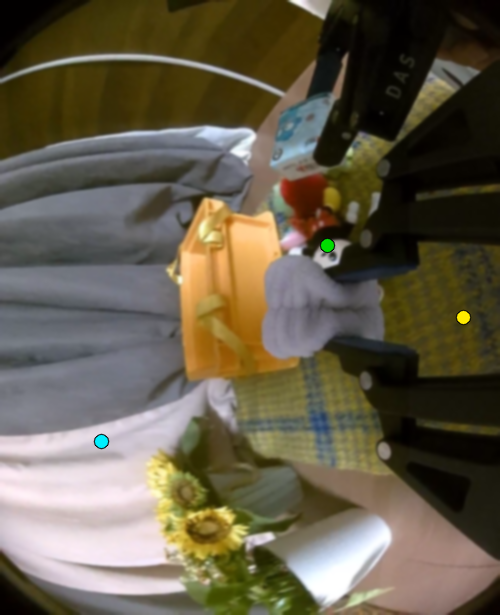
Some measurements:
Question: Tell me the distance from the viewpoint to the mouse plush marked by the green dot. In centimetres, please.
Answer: 26.4 cm

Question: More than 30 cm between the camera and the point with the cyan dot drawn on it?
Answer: yes

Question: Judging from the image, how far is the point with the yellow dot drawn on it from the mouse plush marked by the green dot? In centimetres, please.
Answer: 17.3 cm

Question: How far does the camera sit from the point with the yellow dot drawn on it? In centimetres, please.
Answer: 15.9 cm

